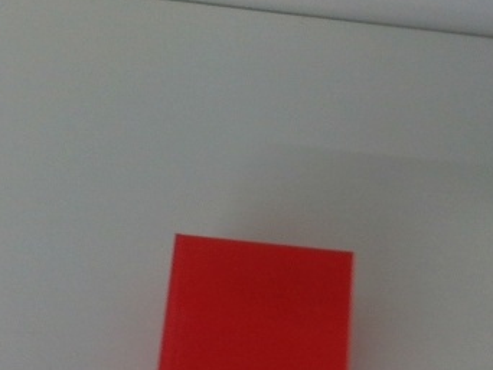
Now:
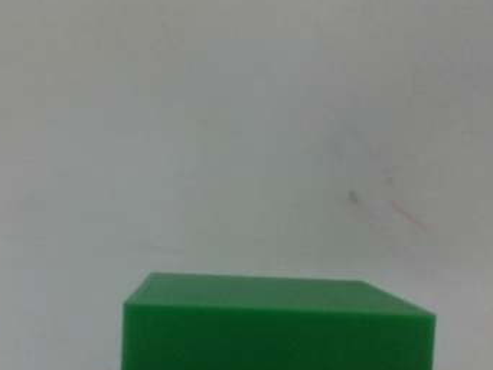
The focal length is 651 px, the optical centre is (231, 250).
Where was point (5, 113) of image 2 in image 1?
out of view
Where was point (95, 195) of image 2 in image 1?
out of view
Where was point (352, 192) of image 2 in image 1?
out of view
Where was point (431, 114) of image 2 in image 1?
out of view
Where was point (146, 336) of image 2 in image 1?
moved
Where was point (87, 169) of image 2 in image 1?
out of view
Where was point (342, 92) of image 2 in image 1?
out of view
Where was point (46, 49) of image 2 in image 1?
out of view
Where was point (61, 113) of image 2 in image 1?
out of view
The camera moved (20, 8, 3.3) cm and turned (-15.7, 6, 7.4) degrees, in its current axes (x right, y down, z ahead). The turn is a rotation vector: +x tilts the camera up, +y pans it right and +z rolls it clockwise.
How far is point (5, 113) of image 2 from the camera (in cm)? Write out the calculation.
Same point in image 1: out of view, so can't triangulate
Estimated depth ≈ 21.0 cm
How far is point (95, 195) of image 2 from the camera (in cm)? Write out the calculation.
Same point in image 1: out of view, so can't triangulate
Estimated depth ≈ 21.1 cm
